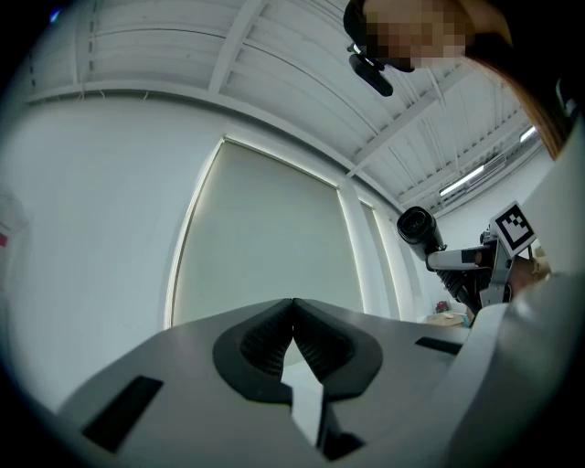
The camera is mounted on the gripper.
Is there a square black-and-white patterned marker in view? Yes, there is one on the right side of the photo.
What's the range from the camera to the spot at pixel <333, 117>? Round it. Approximately 1.3 m.
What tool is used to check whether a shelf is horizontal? A spirit level
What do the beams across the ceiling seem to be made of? White-painted metal
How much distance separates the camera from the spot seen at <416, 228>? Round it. Approximately 0.2 m.
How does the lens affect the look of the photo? The wide fisheye lens bends straight lines and leaves the corners dark.
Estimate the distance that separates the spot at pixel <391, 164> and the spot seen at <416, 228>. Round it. Approximately 2.7 m.
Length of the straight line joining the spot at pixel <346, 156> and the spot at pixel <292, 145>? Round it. Approximately 0.9 m.
